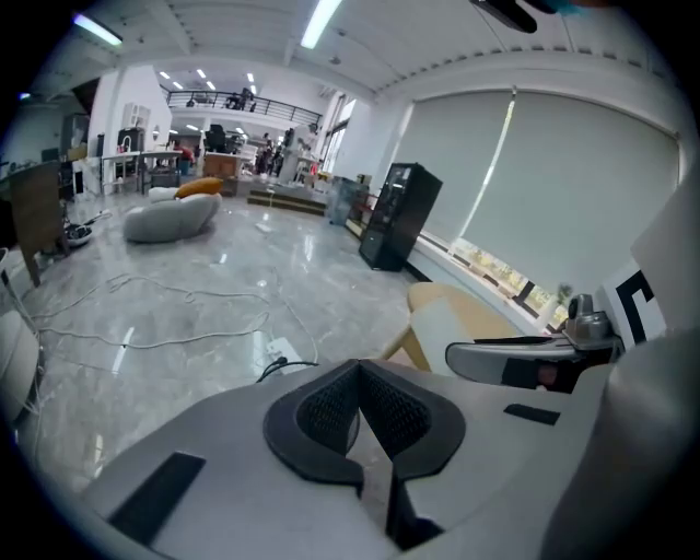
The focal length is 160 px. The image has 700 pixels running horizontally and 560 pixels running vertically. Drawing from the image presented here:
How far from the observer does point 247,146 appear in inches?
134.94

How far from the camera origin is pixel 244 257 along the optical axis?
1.073 m

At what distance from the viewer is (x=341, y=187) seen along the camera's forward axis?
241.6cm

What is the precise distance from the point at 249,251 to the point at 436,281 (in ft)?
5.691

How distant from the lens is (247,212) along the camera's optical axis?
191.9 cm

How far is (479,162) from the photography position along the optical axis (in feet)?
4.194

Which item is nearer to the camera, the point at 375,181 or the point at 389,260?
the point at 389,260

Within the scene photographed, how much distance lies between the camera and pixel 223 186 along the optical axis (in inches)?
90.21

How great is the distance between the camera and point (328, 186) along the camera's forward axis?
305.3 cm

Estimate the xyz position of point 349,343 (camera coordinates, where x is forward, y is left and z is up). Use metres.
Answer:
(0.774, 0.025, -0.322)

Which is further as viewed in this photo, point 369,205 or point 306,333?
point 369,205

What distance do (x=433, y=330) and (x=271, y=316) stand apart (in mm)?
783

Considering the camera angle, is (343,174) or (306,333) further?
(343,174)

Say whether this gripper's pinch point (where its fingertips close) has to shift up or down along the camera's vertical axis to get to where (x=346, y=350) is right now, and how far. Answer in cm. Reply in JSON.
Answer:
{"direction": "down", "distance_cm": 28.5}

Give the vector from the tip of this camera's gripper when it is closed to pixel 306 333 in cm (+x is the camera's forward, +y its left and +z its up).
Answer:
(63.2, 23.3, -20.7)

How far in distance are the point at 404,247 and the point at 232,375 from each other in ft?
5.297

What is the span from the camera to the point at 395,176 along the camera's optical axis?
4.515 ft

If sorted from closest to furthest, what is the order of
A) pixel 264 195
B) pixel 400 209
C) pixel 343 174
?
pixel 400 209 < pixel 264 195 < pixel 343 174

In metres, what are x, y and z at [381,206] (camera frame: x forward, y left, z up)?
(1.550, -0.263, 0.712)

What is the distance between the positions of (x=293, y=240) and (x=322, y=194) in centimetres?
201.8

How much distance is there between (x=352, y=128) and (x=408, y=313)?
4.568 m

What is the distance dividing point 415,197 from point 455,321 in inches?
57.44

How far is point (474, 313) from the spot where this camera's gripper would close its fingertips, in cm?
52.7

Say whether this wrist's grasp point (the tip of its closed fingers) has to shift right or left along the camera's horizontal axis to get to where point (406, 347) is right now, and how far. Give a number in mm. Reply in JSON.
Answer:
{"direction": "right", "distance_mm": 132}

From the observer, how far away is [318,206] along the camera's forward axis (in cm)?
306.9

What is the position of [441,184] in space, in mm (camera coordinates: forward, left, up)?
(1330, -814, 882)

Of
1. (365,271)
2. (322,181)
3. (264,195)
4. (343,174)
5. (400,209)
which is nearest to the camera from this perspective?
(400,209)
